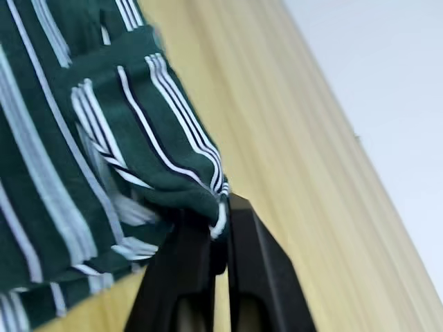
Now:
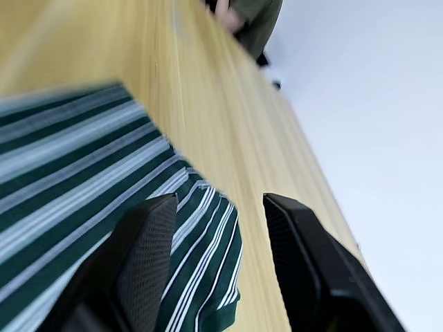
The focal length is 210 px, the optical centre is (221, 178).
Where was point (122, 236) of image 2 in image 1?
on the gripper
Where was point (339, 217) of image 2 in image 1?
[339, 106]
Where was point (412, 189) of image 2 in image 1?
[420, 55]
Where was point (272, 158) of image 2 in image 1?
[255, 35]
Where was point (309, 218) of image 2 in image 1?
on the gripper
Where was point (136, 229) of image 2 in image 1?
on the gripper
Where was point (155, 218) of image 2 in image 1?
on the gripper
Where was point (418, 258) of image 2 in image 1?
[422, 130]
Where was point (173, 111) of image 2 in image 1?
out of view
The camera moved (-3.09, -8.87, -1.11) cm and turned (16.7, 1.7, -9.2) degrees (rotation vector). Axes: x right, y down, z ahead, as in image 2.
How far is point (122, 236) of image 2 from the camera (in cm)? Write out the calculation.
Match in image 1: it moves with the camera, so can't triangulate
Estimated depth: about 6.4 cm
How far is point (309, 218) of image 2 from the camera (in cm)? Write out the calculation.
Match in image 1: it moves with the camera, so can't triangulate
Estimated depth: about 7.0 cm
